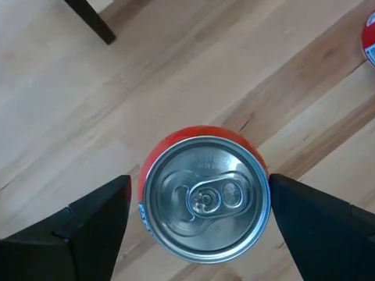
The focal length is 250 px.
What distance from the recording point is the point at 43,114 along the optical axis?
232 mm

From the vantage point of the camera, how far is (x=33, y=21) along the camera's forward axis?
0.232 metres

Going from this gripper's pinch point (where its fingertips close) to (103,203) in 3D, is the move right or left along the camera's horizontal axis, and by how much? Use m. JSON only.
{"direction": "left", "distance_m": 0.032}

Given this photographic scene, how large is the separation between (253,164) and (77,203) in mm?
67

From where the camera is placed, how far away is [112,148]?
0.232 metres

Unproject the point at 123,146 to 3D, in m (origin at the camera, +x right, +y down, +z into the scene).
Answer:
(-0.059, 0.005, 0.232)

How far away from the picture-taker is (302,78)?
231 millimetres

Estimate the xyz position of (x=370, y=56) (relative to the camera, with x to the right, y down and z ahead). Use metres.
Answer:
(0.156, -0.072, 0.220)

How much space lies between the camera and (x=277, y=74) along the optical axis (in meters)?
0.231

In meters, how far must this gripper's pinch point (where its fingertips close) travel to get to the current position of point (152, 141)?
0.129

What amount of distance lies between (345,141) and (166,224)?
199 mm

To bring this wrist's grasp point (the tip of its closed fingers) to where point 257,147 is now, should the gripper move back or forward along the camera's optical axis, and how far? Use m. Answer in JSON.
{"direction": "forward", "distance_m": 0.121}

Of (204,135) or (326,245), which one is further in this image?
(204,135)

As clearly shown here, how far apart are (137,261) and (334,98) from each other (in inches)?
9.17

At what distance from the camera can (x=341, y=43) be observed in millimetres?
231

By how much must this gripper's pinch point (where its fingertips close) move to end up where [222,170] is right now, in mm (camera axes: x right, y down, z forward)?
(8, -8, -5)

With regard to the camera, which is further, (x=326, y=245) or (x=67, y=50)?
(x=67, y=50)

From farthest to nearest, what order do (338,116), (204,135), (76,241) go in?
(338,116), (204,135), (76,241)

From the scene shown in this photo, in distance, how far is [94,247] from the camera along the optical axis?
0.229 ft

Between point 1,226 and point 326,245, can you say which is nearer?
point 326,245

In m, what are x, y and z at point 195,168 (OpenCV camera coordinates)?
(0.003, 0.011, 0.105)

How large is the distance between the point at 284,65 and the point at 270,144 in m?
0.072

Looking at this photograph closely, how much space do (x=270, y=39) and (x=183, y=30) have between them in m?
0.080

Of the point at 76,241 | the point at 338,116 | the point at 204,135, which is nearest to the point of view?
the point at 76,241

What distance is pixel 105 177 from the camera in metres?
0.232

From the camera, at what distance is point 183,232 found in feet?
0.346

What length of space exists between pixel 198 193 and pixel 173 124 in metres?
0.133
